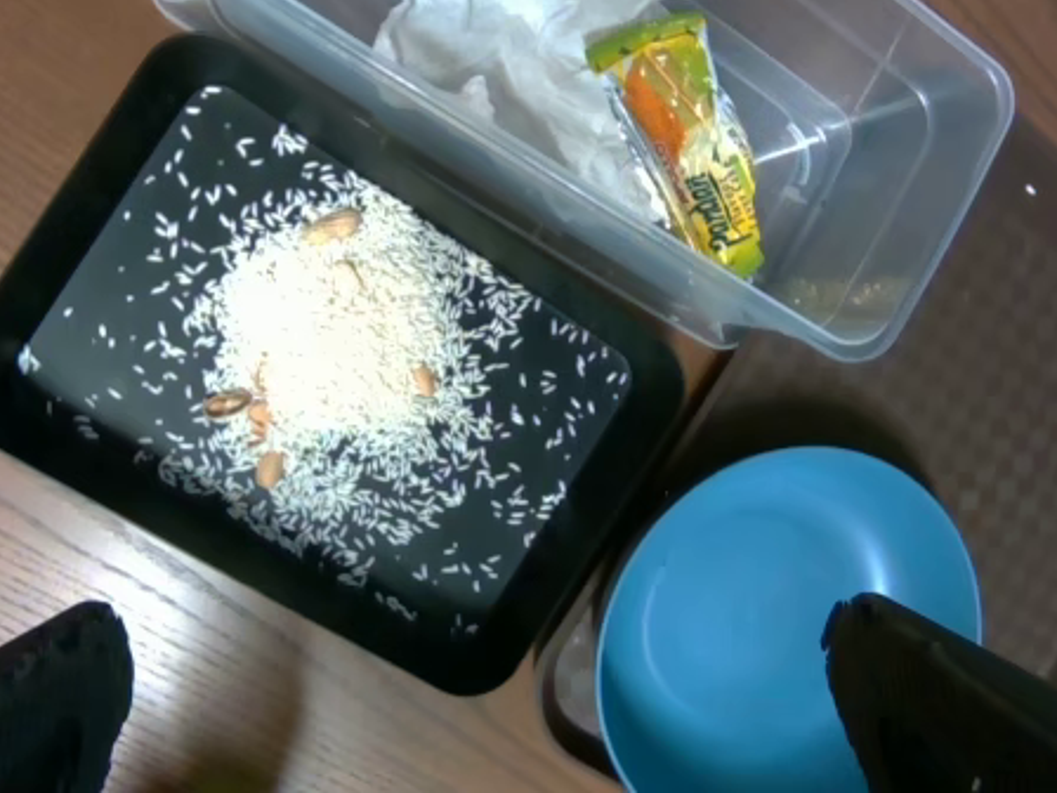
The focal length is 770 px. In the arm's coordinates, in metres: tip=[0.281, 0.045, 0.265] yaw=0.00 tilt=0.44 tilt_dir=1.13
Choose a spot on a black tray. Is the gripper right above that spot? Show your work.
Black tray: at (24, 414)
Where the gripper would land: (354, 408)
Offset right in the picture ≈ -0.143 m
Offset up in the picture ≈ -0.002 m
Picture right, in the arm's axes = (cos(yaw), sin(yaw)) = (cos(0.00), sin(0.00)) = (1.000, 0.000)
Picture up, in the arm's axes = (-sin(yaw), cos(yaw)) = (0.000, 1.000)
Move = offset right × picture right + offset up × picture up = -0.143 × (1.000, 0.000) + (-0.002) × (0.000, 1.000) = (-0.143, -0.002) m
Goal = tip + move = (0.281, 0.045) + (-0.143, -0.002) = (0.138, 0.043) m
Distance to move = √((-0.143)² + (-0.002)²) = 0.143 m
Lined up (within 0.02 m)? 0.143 ≥ 0.02, so no
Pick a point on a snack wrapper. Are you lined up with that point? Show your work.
Snack wrapper: at (652, 62)
Where the gripper would land: (354, 408)
Offset right in the picture ≈ 0.124 m
Offset up in the picture ≈ 0.153 m
Picture right, in the arm's axes = (cos(yaw), sin(yaw)) = (cos(0.00), sin(0.00)) = (1.000, 0.000)
Picture up, in the arm's axes = (-sin(yaw), cos(yaw)) = (0.000, 1.000)
Move = offset right × picture right + offset up × picture up = 0.124 × (1.000, 0.000) + 0.153 × (0.000, 1.000) = (0.124, 0.153) m
Goal = tip + move = (0.281, 0.045) + (0.124, 0.153) = (0.405, 0.198) m
Distance to move = √(0.124² + 0.153²) = 0.197 m
Lined up (within 0.02 m)? 0.197 ≥ 0.02, so no
